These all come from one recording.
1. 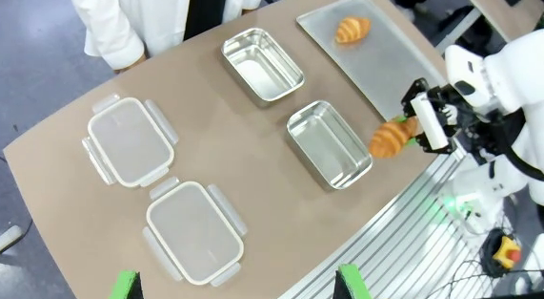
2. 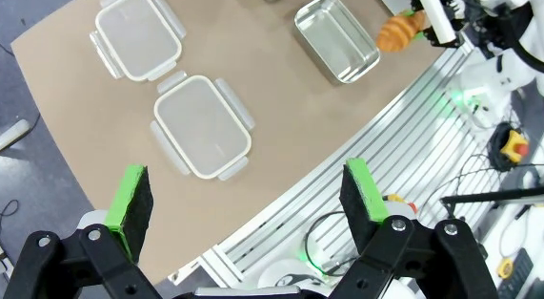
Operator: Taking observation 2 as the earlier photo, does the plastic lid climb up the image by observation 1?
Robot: No.
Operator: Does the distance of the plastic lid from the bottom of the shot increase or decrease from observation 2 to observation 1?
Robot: Decrease.
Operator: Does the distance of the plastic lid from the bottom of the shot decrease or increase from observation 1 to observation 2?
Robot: Increase.
